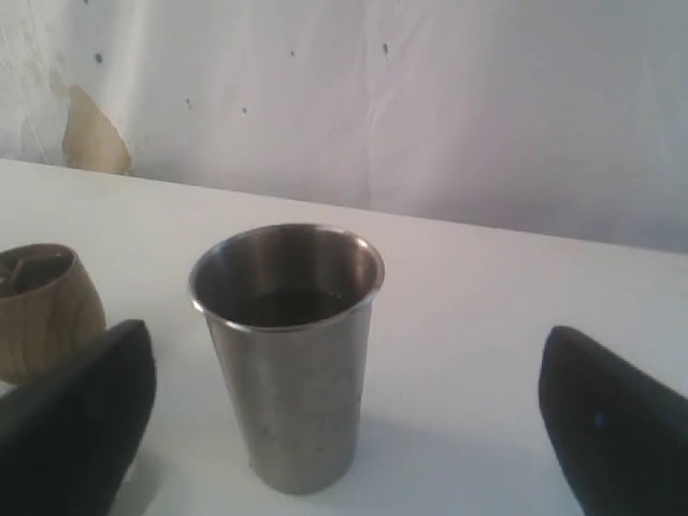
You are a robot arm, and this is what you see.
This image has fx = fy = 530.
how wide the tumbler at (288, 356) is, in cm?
I'd put it at 7.1 centimetres.
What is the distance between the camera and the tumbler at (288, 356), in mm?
216 millimetres or so.
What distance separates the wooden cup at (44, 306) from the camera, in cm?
Around 33.5 centimetres.
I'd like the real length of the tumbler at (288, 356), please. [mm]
Roughly 132 millimetres.
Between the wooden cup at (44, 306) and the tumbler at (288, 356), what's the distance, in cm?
approx 20.4 centimetres
